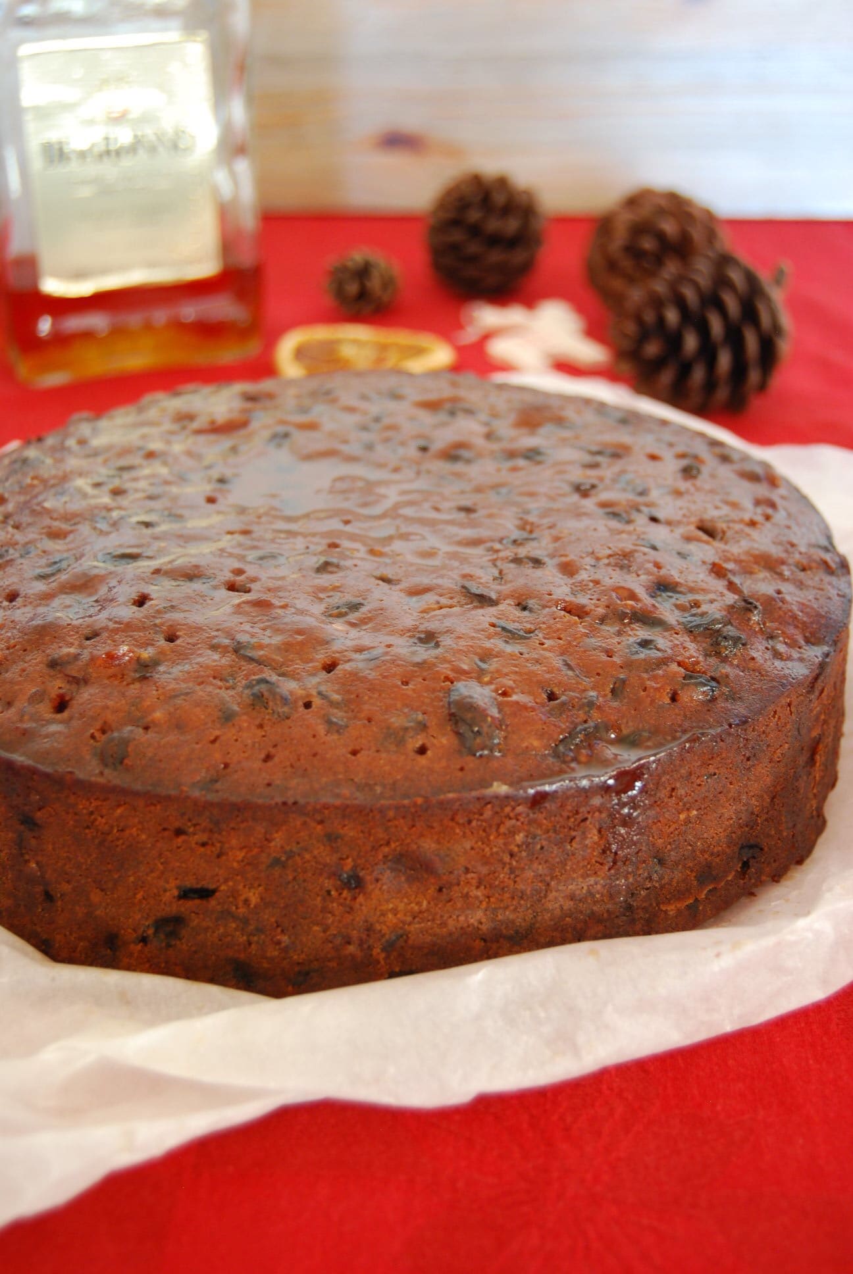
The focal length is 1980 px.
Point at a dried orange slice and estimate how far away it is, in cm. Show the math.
Pixel: (360, 349)
Edges: (276, 349), (454, 349)
Size in pixels = 454 - 276 = 178 px
Actual size ≈ 6.2 cm
Distance = focal length · actual size / size in pixels = 1980 · 6.2 / 178 = 69.0 cm
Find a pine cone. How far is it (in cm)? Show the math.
Pixel: (703, 334)
Edges: (617, 355), (786, 315)
Size in pixels = √((786 - 617)² + (355 - 315)²) = 174 px
Actual size ≈ 5.9 cm
Distance = focal length · actual size / size in pixels = 1980 · 5.9 / 174 = 67.1 cm
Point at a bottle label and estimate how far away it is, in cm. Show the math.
Pixel: (120, 159)
Edges: (115, 37), (125, 287)
Size in pixels = √((125 - 115)² + (287 - 37)²) = 250 px
Actual size ≈ 8.1 cm
Distance = focal length · actual size / size in pixels = 1980 · 8.1 / 250 = 64.2 cm
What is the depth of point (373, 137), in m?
0.880
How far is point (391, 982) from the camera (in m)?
0.441
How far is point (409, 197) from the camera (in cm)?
89.9
